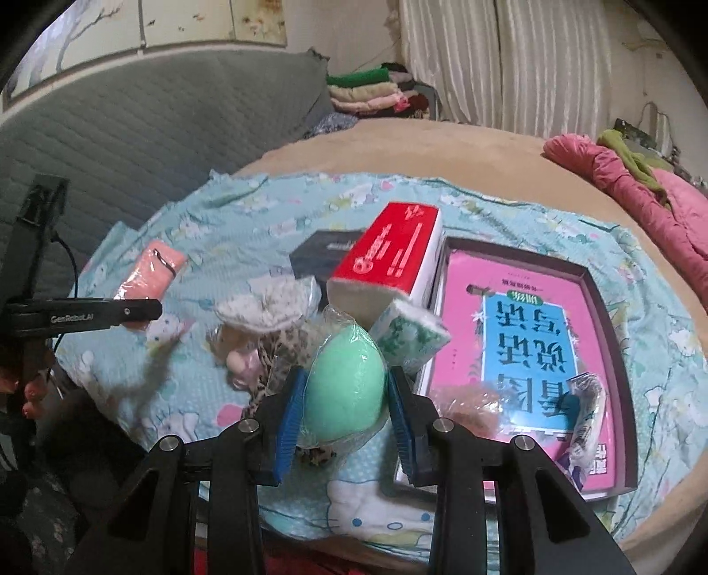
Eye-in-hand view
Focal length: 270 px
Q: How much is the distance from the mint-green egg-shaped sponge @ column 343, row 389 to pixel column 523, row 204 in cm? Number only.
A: 58.5
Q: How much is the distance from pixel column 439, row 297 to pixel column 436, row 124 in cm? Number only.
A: 146.8
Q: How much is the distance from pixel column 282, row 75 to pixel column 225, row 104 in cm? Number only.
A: 52.0
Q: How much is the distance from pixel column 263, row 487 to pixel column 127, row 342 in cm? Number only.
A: 29.4
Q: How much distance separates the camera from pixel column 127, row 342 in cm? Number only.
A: 29.8
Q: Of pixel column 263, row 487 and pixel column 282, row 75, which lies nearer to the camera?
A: pixel column 263, row 487
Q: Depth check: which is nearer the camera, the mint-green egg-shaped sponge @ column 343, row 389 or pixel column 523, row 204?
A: mint-green egg-shaped sponge @ column 343, row 389
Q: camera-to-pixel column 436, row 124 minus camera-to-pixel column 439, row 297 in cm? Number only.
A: 97.7
